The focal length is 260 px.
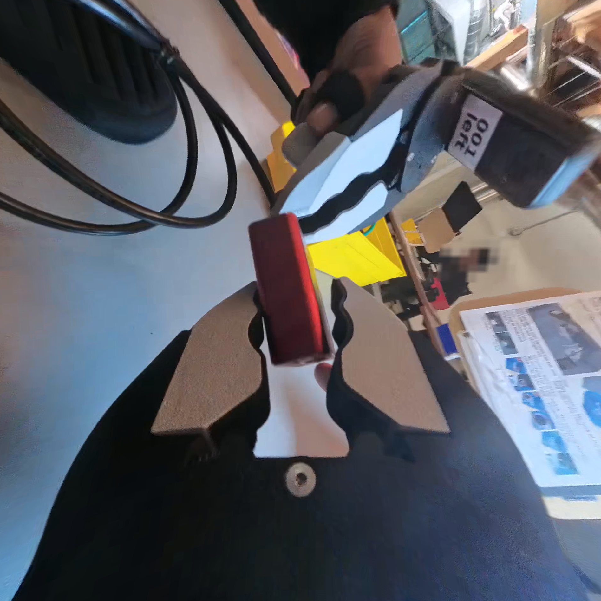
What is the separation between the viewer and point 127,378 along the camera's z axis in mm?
148

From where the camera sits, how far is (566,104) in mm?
3514

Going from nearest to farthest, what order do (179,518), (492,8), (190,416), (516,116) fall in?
1. (179,518)
2. (190,416)
3. (516,116)
4. (492,8)

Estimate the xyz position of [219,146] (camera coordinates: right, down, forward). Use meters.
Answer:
(-0.099, -0.189, 0.313)

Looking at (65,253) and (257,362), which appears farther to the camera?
(65,253)

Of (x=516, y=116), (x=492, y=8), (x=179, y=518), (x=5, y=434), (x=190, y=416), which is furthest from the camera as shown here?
(x=492, y=8)

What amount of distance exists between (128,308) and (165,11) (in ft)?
1.31

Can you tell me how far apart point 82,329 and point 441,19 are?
6.94 metres

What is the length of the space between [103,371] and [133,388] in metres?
0.09

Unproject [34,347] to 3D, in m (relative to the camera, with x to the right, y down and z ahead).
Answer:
(-0.126, 0.022, 0.121)

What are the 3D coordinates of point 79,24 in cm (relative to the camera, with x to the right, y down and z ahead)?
(-15.7, -19.5, 18.1)

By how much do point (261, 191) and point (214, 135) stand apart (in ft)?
0.28

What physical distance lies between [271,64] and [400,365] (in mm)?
760

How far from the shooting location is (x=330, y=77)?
144mm

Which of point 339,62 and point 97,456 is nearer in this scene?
point 97,456

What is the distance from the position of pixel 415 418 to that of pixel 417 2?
7.05 metres

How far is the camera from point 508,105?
0.15 metres

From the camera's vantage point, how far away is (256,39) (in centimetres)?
54.6

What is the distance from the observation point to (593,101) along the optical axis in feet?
11.36

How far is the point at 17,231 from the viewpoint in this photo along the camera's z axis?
0.13 metres

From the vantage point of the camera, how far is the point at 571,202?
3.86 meters

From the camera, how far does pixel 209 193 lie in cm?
26.6

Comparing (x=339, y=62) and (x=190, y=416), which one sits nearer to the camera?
(x=190, y=416)
